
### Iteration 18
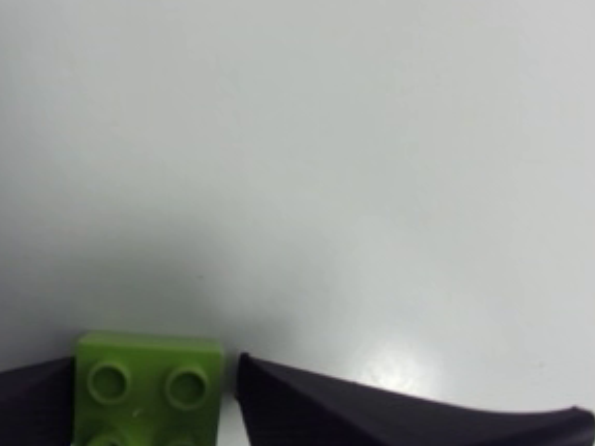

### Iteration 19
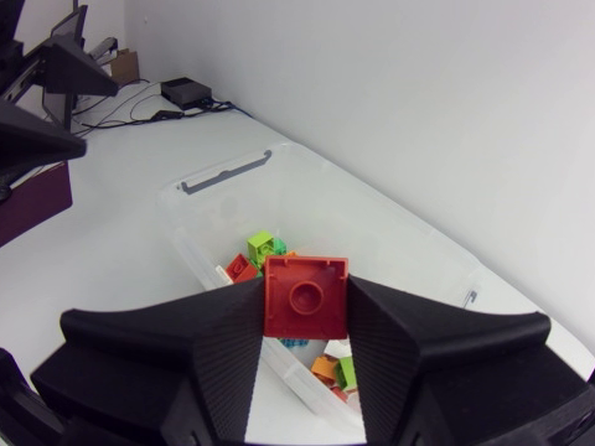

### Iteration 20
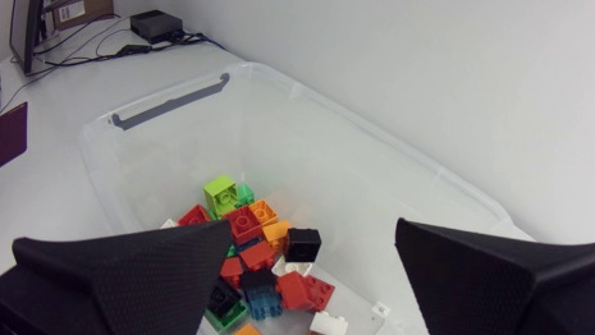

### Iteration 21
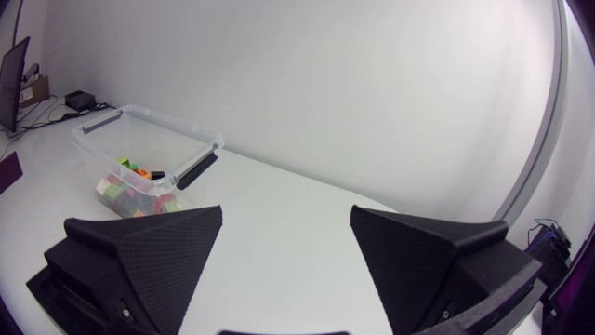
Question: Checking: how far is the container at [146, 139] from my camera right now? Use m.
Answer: 0.398 metres

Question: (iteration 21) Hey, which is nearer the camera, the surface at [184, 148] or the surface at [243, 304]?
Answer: the surface at [243, 304]

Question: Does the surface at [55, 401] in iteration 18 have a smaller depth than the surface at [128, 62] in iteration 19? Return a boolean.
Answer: true

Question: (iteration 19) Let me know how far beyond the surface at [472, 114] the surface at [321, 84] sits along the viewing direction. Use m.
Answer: 0.212 metres

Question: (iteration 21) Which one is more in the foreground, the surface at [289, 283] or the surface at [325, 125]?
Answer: the surface at [289, 283]

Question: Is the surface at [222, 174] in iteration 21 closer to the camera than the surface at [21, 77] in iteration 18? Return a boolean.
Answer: false

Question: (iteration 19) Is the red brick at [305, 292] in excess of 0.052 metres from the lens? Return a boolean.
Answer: true

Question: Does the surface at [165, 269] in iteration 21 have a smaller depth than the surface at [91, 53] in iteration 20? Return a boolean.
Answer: true

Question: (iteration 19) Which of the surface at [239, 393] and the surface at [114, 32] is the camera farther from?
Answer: the surface at [114, 32]

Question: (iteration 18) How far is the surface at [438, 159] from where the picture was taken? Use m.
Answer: 0.137 metres

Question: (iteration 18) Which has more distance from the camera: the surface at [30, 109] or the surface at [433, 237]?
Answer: the surface at [433, 237]

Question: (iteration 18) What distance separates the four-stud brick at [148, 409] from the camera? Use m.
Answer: 0.103 metres

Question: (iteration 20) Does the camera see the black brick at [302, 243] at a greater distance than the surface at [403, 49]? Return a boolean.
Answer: false

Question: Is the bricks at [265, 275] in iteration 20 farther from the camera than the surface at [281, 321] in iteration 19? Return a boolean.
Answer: true

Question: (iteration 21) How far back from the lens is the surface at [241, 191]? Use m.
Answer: 0.514 metres

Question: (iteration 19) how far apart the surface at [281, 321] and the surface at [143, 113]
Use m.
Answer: 0.990 metres

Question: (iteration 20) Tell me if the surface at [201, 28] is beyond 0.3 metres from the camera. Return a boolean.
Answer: true

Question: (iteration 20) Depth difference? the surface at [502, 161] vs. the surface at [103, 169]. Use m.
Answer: 0.217 metres

